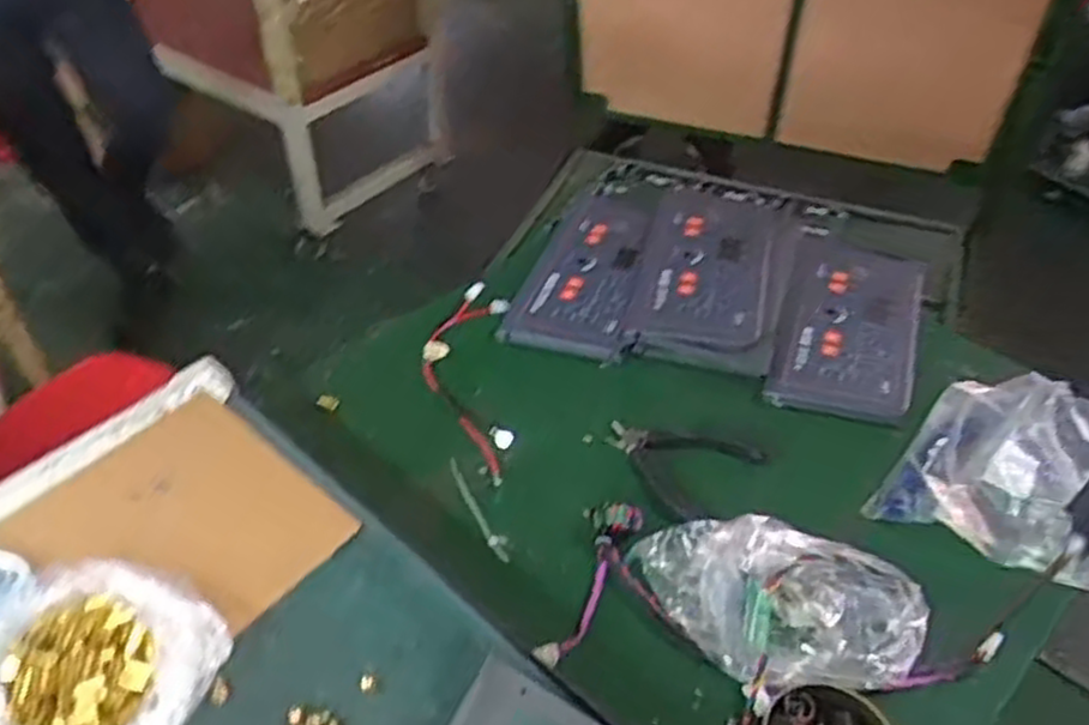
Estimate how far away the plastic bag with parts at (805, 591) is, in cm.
74.8
